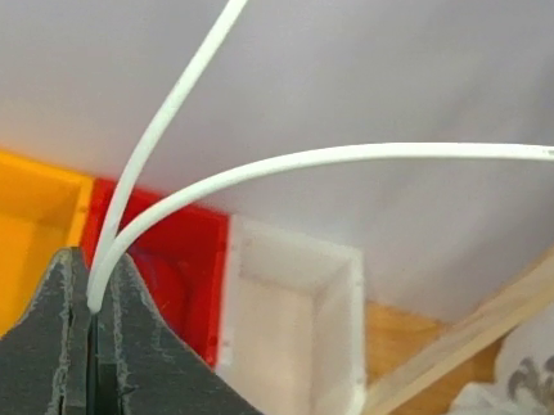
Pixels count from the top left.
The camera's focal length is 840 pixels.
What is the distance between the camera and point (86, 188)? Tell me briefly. Relative to the camera, point (86, 188) sits at a depth of 27.2 inches.
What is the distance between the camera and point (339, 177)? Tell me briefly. In this image, the depth of point (339, 177) is roughly 27.4 inches.
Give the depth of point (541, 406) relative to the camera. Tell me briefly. Point (541, 406) sits 27.5 inches from the camera.
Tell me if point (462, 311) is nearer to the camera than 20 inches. No.
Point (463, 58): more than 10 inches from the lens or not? Yes.
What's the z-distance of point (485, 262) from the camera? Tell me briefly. Looking through the camera, point (485, 262) is about 30.5 inches away.
